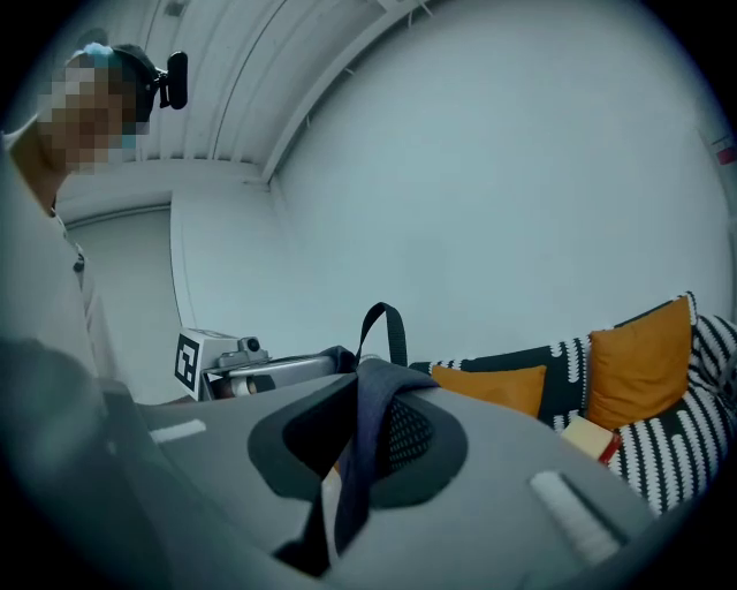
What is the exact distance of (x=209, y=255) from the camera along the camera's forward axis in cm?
127.1

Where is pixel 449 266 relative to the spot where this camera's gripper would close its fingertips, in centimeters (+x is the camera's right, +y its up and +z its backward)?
(44.7, 18.1, -75.1)

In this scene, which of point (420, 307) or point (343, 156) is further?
point (343, 156)

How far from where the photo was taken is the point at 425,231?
90.4 centimetres

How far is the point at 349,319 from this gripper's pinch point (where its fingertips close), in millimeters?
1326

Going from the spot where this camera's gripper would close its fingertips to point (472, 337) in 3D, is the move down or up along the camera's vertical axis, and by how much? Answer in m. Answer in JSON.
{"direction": "down", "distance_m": 0.192}

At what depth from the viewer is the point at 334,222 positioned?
133.0 centimetres

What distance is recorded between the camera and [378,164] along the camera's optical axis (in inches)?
39.17

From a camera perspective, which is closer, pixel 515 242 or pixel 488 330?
pixel 515 242

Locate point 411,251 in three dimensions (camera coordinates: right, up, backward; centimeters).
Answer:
(26.7, 22.9, -98.1)

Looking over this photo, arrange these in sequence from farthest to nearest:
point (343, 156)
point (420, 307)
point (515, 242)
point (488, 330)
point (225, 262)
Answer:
point (225, 262), point (343, 156), point (420, 307), point (488, 330), point (515, 242)

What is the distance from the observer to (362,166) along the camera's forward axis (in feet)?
3.516

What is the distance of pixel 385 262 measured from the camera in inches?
43.37

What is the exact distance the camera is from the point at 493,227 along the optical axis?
2.226 ft

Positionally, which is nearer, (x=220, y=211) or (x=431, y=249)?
(x=431, y=249)

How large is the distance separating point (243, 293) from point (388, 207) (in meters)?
1.431

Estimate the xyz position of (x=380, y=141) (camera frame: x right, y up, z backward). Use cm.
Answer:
(9.9, 99.4, -94.4)

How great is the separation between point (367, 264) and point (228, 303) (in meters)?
1.264

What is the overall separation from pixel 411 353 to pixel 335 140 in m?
1.750

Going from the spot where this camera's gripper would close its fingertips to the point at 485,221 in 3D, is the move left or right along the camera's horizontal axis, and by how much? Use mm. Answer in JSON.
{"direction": "right", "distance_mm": 571}

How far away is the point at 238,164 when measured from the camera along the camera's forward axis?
1.538m

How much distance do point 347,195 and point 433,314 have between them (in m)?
1.024

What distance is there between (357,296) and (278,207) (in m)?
1.504

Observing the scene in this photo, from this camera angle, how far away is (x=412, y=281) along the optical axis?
39.72 inches

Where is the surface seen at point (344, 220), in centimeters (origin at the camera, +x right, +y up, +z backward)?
(-15.7, 53.1, -125.7)

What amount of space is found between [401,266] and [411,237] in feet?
0.598

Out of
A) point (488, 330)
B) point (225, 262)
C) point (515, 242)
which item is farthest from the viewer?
point (225, 262)
